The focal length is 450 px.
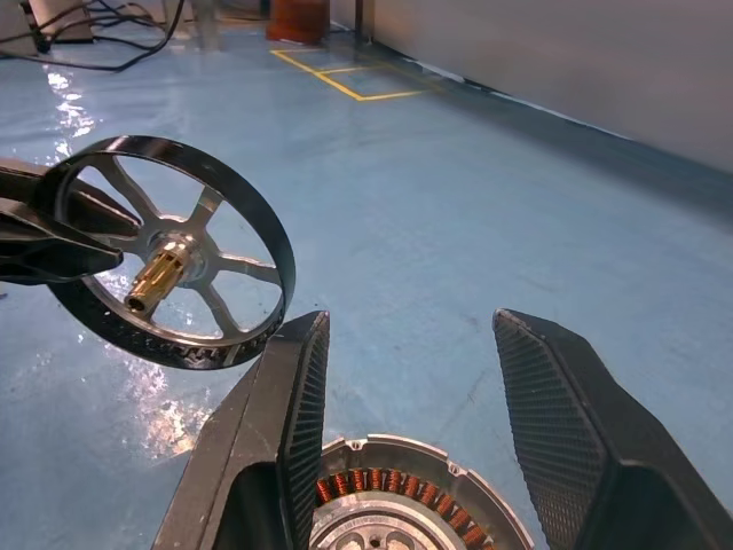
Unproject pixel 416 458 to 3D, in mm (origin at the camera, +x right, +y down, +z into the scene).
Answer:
(20, 66, 164)

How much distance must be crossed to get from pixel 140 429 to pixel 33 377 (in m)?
0.070

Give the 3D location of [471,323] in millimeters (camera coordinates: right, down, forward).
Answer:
(65, 28, 271)

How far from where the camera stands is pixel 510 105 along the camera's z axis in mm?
668

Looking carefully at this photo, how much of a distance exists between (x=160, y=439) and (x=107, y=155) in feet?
0.410

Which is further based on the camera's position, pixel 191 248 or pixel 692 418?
pixel 692 418

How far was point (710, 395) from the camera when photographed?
9.20 inches

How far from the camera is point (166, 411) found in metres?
0.208

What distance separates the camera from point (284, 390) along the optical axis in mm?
72

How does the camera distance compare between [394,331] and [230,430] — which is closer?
[230,430]

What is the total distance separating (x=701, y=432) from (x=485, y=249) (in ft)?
0.568

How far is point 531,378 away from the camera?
0.278 ft

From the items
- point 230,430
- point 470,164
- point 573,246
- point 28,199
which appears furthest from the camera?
point 470,164

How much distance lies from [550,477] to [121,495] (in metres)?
0.173

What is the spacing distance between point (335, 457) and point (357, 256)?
0.178m

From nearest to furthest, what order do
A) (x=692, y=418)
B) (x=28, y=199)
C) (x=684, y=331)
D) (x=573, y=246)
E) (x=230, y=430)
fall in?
1. (x=230, y=430)
2. (x=28, y=199)
3. (x=692, y=418)
4. (x=684, y=331)
5. (x=573, y=246)

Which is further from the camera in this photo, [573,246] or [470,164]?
[470,164]

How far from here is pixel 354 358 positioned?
0.246 m

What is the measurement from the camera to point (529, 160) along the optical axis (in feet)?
1.614

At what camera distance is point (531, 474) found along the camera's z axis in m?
0.085

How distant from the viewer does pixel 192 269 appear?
153 millimetres

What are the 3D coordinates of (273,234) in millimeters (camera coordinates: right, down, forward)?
(-28, -13, 141)

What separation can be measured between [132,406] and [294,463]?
0.589 ft
